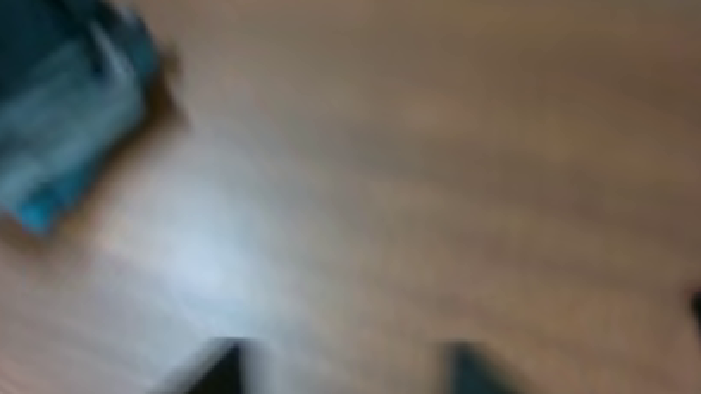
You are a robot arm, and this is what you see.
depth of point column 581, row 166: 18.1 in
camera depth of point column 560, row 248: 17.1 in
d(point column 286, row 370, point column 560, row 248): 9.1 in
shallower of point column 281, row 54 and point column 700, row 231: point column 700, row 231
point column 619, row 381 depth (from camera): 15.1 in
